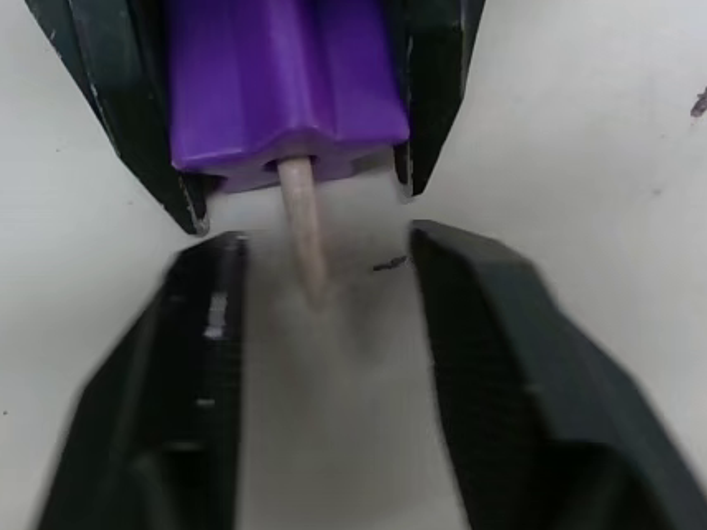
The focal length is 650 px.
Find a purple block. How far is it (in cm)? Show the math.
Pixel: (279, 71)
Endpoints: (168, 62), (385, 35)
Span in pixels = √((385 - 168)² + (62 - 35)²) = 219 px
Physical span ≈ 3.0 cm
Depth = focal length × physical span / span in pixels = 650 × 3.0 / 219 = 8.9 cm
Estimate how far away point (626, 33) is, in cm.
11.2
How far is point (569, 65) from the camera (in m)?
0.110
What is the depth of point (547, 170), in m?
0.107
